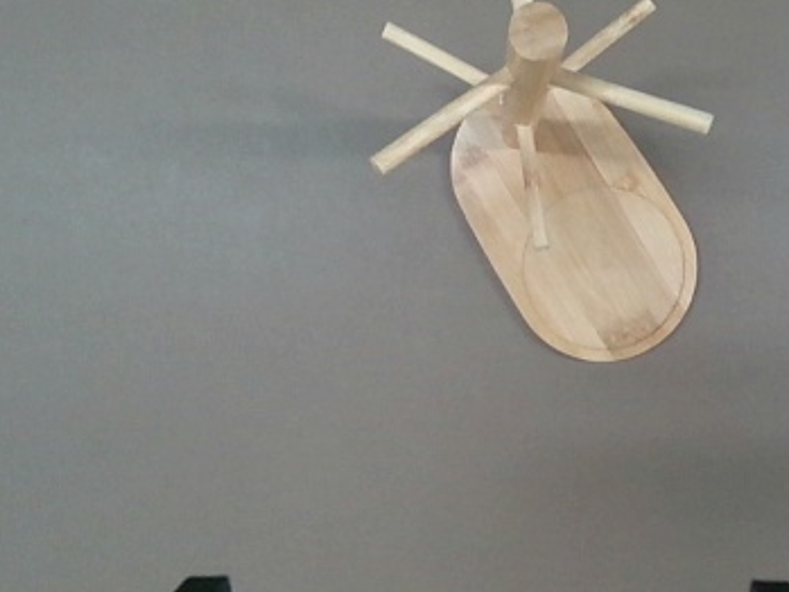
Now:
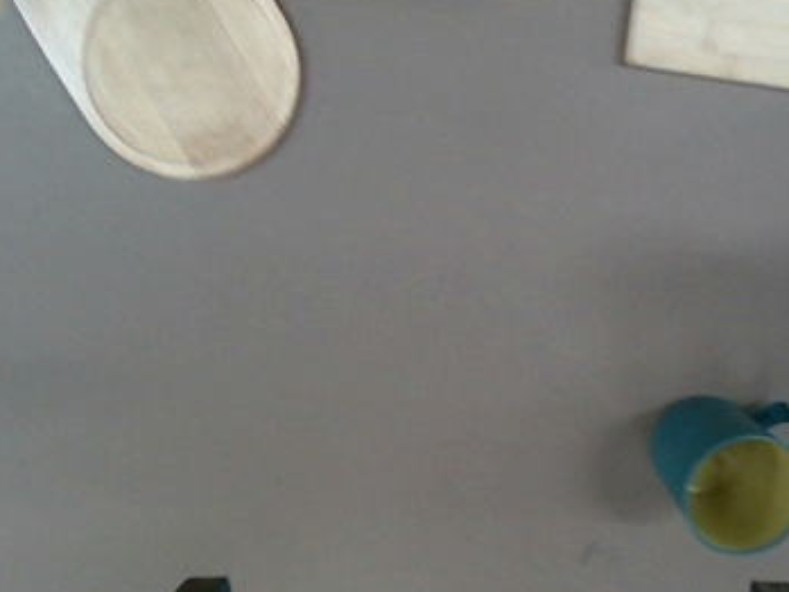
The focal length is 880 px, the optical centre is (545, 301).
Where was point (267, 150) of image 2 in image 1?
[670, 333]
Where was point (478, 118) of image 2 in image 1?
out of view
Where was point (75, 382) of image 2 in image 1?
[499, 544]
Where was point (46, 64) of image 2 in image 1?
[486, 271]
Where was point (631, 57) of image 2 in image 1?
out of view
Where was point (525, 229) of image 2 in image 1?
out of view
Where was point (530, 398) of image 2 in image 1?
out of view
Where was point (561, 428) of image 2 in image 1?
out of view
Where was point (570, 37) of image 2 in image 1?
out of view
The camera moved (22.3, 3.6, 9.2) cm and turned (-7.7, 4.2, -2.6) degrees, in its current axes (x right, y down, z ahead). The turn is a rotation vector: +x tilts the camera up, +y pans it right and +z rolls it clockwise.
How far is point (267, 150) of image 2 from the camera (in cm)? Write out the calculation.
Match in image 1: (670, 333)
Lens distortion: small
Without the rotation = (670, 333) rotated by (7.7, -4.2, 2.6) degrees = (606, 219)
Shift in x = 606 - 267 = 339 px
Pixels from centre = 606 - 545 = 61 px
Depth = (focal length * move right - pixels from centre * move ahead) / shift = (880 * 22.3 - 61 * 9.2) / 339 = (19624 - 561.2) / 339 = 19062.8 / 339 = 56.2 cm
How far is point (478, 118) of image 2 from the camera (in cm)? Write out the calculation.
Match in image 1: out of view, so can't triangulate
Depth by eye: about 58.2 cm
